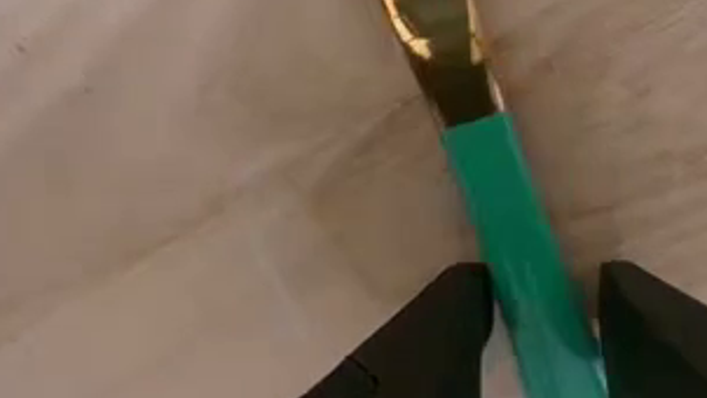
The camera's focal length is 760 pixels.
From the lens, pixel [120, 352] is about 11 centimetres away.
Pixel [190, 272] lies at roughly 10 centimetres from the camera.
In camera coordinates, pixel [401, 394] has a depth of 7 centimetres.
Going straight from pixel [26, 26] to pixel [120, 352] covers 4 centimetres.
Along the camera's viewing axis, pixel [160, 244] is 10 centimetres out.
